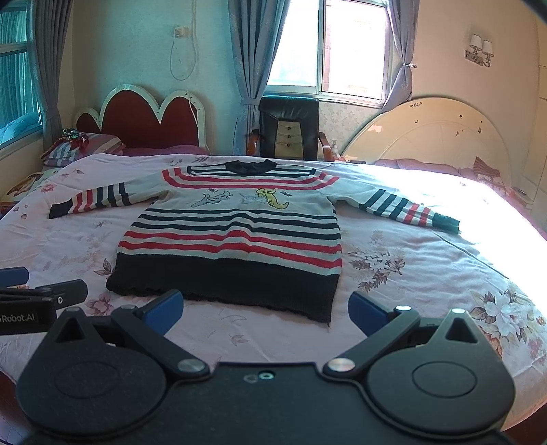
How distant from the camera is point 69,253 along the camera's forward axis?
0.411m

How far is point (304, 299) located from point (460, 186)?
0.817m

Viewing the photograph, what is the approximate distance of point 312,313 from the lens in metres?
0.331

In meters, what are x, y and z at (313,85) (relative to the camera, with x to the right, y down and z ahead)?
(0.364, -1.174, 1.767)

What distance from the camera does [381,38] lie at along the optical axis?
143.2cm

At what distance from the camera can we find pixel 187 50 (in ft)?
5.193

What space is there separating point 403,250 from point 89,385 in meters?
0.520

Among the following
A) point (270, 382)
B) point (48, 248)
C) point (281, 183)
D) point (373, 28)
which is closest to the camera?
point (270, 382)

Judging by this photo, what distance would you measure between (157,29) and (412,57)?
207.7 centimetres

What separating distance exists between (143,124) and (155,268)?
1.966 m

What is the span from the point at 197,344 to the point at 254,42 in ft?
6.230

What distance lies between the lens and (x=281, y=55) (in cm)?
163.9

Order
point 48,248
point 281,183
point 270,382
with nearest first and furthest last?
point 270,382, point 48,248, point 281,183

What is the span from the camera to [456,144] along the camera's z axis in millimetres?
1747

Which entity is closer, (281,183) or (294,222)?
(294,222)

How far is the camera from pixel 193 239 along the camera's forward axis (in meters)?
0.468

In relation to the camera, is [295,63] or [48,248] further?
[295,63]

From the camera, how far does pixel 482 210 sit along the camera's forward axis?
0.601m

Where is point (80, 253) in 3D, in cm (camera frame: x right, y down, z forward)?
(-37.9, 4.1, 41.4)

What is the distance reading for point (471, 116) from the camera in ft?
5.189

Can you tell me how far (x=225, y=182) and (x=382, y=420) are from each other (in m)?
0.687

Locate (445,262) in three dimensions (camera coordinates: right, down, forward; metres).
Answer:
(0.365, 0.059, 0.427)
